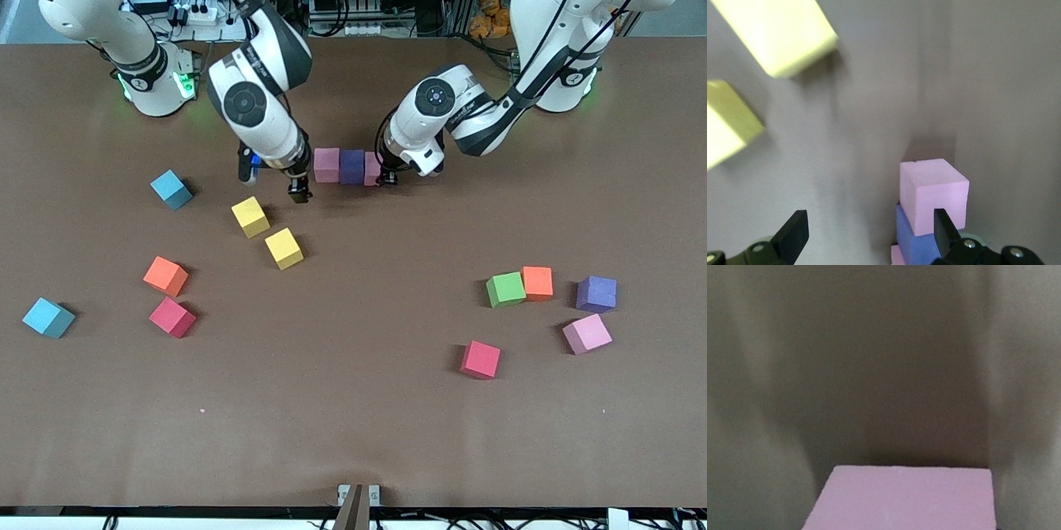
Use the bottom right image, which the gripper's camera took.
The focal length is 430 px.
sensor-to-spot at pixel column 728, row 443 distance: 19.1 cm
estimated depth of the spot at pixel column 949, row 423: 15.9 cm
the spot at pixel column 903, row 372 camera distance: 15.6 cm
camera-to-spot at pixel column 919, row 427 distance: 16.3 cm
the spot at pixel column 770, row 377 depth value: 17.3 cm
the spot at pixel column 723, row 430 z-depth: 18.9 cm
